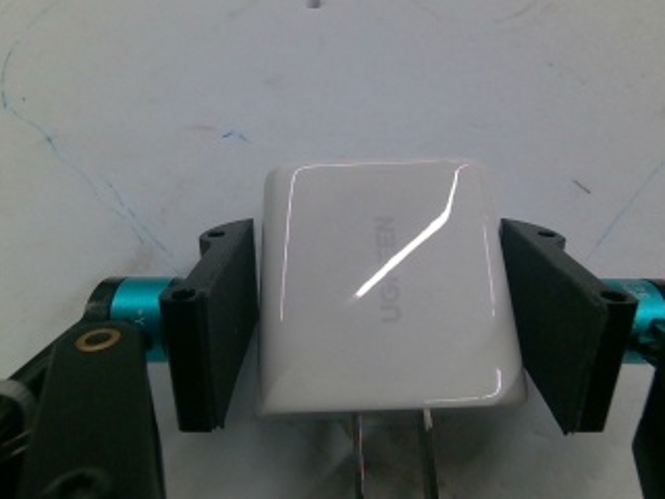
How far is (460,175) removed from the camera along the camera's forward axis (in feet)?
0.283

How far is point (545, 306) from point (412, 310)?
0.023 meters

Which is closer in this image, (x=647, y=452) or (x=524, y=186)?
(x=647, y=452)

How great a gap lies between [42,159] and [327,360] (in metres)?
0.101

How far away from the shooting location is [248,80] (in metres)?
0.134

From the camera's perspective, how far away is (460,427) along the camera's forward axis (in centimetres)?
9.4

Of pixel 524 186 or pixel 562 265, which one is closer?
pixel 562 265

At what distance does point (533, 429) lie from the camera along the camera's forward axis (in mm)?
94

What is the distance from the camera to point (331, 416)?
0.244 feet

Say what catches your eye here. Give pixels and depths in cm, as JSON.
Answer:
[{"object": "white wall charger", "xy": [385, 290], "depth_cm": 7.8}]

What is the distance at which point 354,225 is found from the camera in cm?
8.3

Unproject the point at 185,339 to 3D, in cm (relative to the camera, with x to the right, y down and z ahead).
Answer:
(-2.2, 1.3, 6.8)

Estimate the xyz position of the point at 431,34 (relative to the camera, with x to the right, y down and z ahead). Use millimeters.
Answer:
(31, -68, 142)

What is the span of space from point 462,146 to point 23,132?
0.402 ft

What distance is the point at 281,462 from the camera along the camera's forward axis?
0.300ft

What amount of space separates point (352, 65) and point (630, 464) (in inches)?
4.82

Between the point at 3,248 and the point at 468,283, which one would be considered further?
the point at 3,248

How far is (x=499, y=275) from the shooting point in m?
0.080
